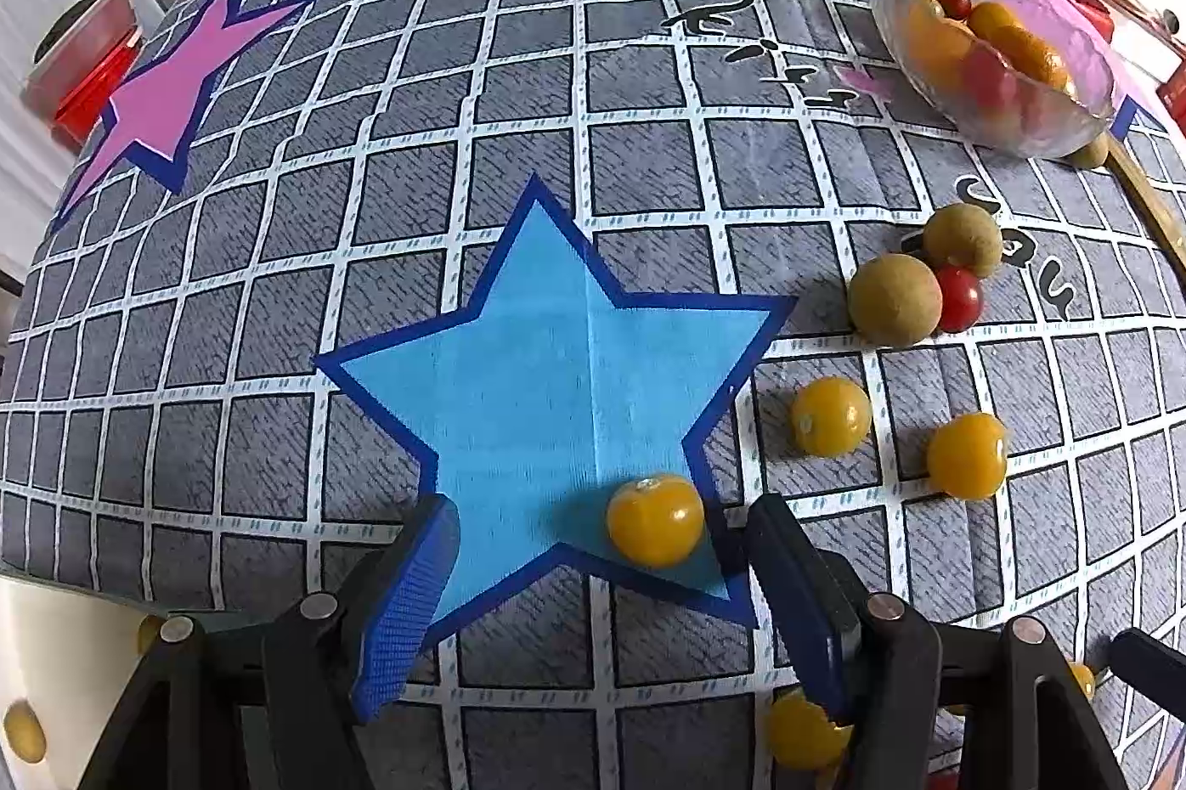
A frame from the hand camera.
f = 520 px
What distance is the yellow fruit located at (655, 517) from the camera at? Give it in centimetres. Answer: That's 10.7 centimetres.
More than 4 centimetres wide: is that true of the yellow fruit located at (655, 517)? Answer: No.
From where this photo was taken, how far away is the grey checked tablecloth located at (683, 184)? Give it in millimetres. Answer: Roughly 155 millimetres.
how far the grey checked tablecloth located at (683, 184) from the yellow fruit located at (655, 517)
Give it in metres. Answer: Roughly 0.101 metres in a straight line.
